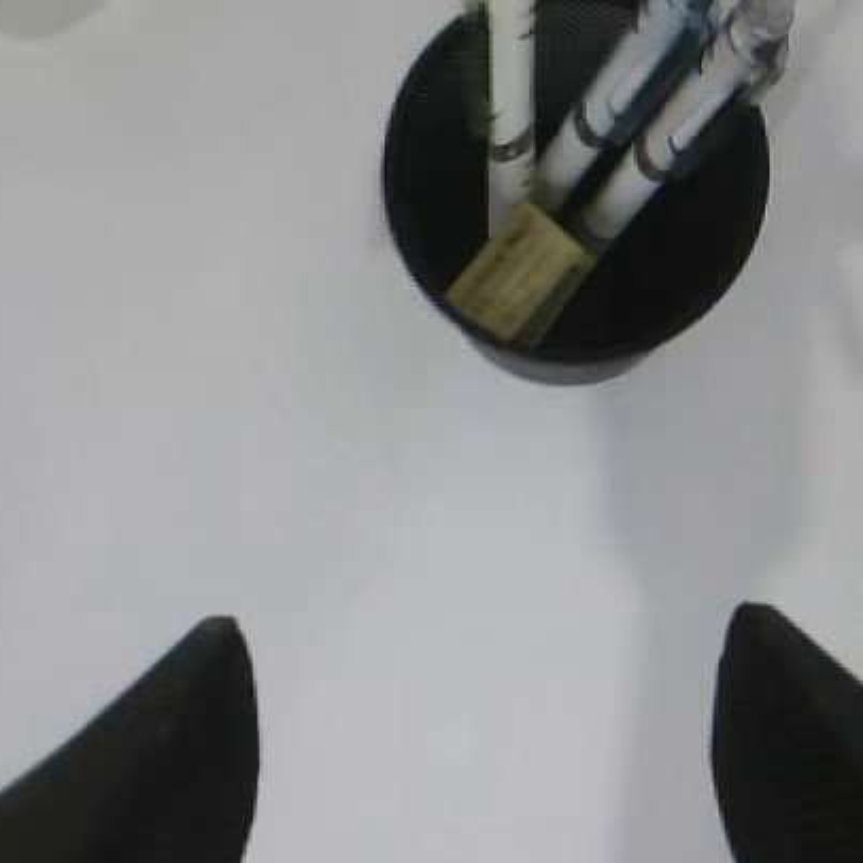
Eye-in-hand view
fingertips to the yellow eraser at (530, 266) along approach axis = 14.5 centimeters
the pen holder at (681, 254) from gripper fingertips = 16.6 centimeters
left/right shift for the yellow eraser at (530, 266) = 1.2 centimeters right
